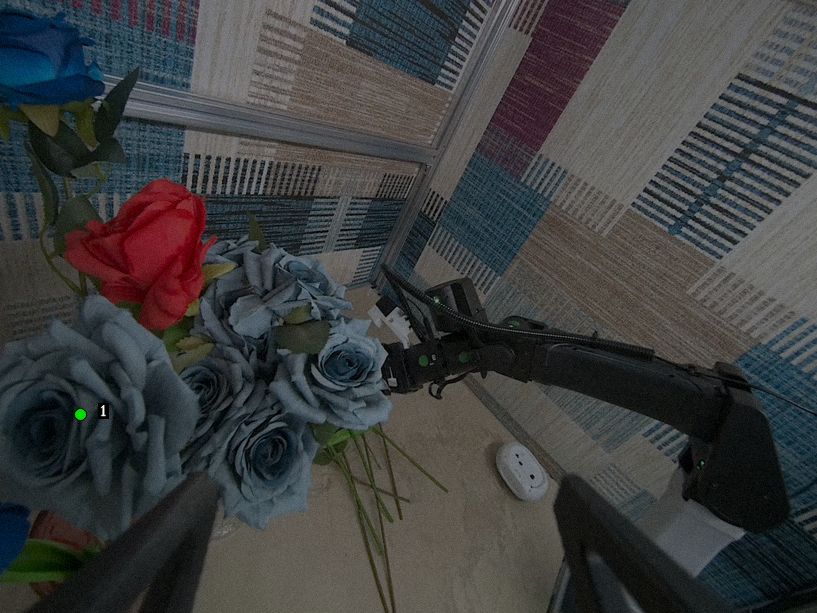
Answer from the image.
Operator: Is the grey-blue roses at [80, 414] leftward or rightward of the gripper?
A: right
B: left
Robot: B
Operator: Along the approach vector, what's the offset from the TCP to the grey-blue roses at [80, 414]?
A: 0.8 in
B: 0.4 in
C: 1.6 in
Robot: C
